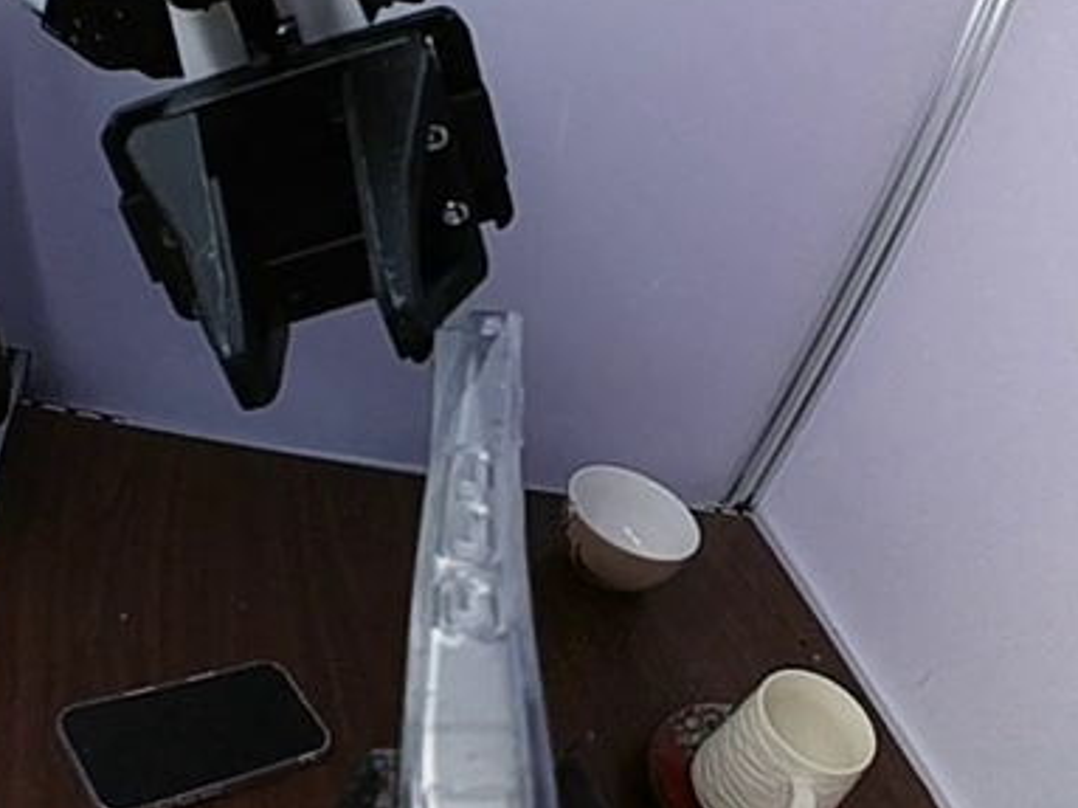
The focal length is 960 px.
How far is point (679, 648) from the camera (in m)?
0.71
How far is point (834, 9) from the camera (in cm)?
75.8
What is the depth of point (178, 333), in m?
0.75
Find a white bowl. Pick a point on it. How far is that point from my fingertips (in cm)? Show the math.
Where the fingertips would meet: at (484, 803), depth ≈ 9.2 cm
White bowl: at (634, 536), depth ≈ 75.7 cm
Forward = object depth − fingertip depth = 75.7 − 9.2 = 66.5 cm
Right of the fingertips ≈ 13.3 cm
Down from the fingertips ≈ 14.5 cm
Straight-line distance = √(forward² + right² + down²) = √(66.5² + 13.3² + 14.5²) = 69.3 cm
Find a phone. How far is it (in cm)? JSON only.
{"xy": [153, 750], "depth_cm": 45.8}
